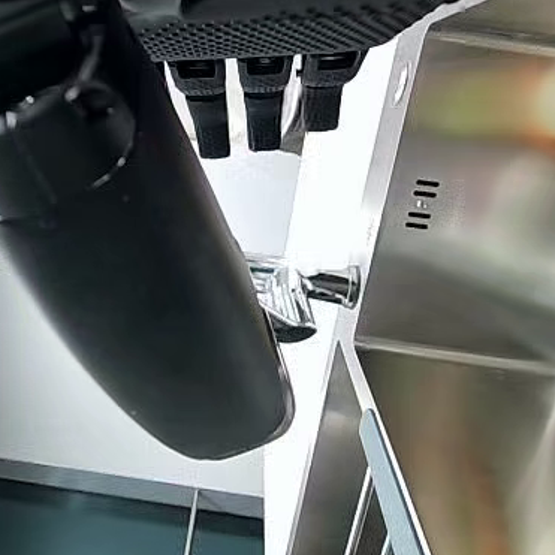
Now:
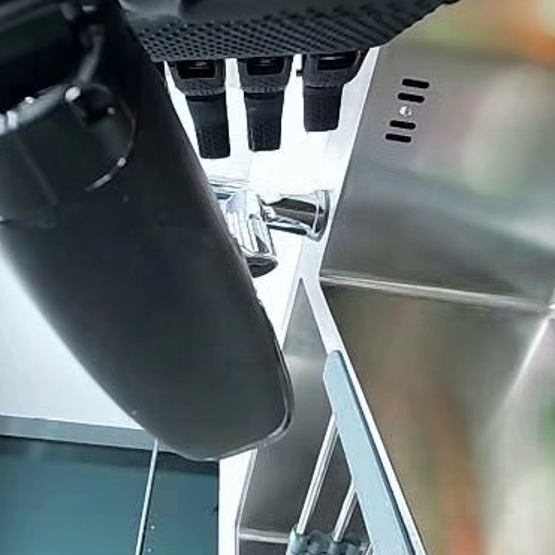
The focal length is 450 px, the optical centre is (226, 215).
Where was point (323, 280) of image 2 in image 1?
[358, 345]
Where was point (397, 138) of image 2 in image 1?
[415, 226]
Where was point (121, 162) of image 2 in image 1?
on the gripper
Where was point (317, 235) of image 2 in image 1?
[351, 304]
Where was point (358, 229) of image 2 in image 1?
[387, 299]
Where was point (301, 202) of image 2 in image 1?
[335, 276]
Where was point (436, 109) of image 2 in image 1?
[448, 200]
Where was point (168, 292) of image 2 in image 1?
on the gripper
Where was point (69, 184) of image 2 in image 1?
on the gripper
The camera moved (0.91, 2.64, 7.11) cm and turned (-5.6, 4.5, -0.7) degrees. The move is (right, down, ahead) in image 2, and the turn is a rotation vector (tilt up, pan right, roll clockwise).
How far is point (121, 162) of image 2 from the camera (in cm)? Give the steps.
Match in image 1: it moves with the camera, so can't triangulate
Depth by eye ≈ 5.5 cm
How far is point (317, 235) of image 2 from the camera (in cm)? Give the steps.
Match in image 1: (351, 304)
Lens distortion: small
Without the rotation = (351, 304) rotated by (5.6, -4.5, 0.7) degrees = (311, 259)
Parallax in y = 259 - 235 = 24 px
Pixels from centre = 259 - 215 = 44 px
Depth = (focal length * move down - pixels from centre * move ahead) / parallax = (450 * 2.64 - 44 * 7.11) / 24 = (1188 - 312.84) / 24 = 875.16 / 24 = 36.5 cm
